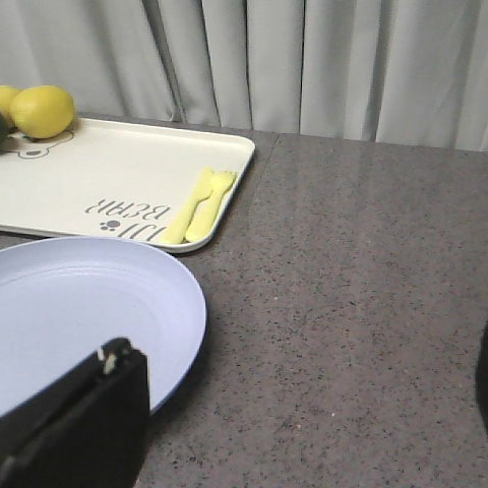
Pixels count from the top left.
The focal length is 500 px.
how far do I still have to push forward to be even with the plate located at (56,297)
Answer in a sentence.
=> Along the gripper's pointing direction, the plate located at (56,297) lies ahead of the fingertips by 276 mm.
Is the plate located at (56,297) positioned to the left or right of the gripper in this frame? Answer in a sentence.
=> The plate located at (56,297) lies to the gripper's left.
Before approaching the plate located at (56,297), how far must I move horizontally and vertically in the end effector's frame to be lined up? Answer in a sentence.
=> Aligning the claw with the plate located at (56,297) in the gripper's frame takes 207 mm left and 128 mm down.
